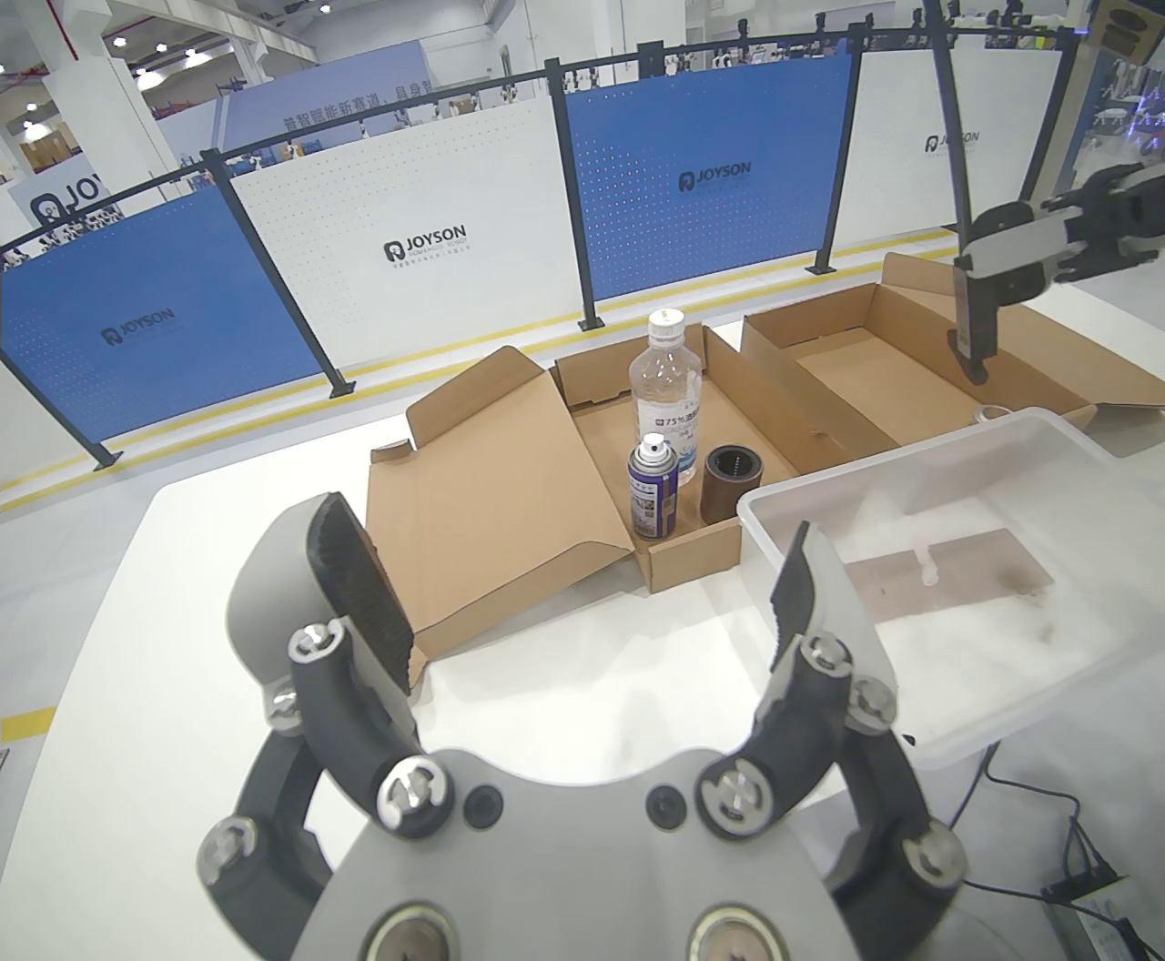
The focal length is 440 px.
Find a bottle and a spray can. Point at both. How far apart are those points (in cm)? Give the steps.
Bottle: at (665, 375), depth ~ 37.9 cm
Spray can: at (653, 465), depth ~ 36.7 cm
Gap in the image plane ~ 8.1 cm
Depth gap = 37.9 - 36.7 = 1.2 cm
Distance = sqrt(gap in the image plane**2 + depth gap**2) = sqrt(8.1**2 + 1.2**2) = 8.2 cm
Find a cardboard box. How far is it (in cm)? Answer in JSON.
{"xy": [867, 355], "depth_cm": 58.7}
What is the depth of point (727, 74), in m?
1.876
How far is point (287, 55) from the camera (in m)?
2.179
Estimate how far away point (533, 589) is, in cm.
34.8
